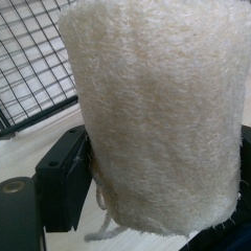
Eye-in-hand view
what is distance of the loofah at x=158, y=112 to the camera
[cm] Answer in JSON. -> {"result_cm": 5.2}
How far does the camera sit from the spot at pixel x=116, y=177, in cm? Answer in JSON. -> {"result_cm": 6.3}
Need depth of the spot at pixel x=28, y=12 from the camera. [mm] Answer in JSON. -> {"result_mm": 218}
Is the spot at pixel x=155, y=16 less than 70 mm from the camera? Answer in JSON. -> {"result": true}
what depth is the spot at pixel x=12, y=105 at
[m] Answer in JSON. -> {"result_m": 0.211}
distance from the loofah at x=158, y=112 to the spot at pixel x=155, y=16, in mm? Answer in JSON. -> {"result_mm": 20}
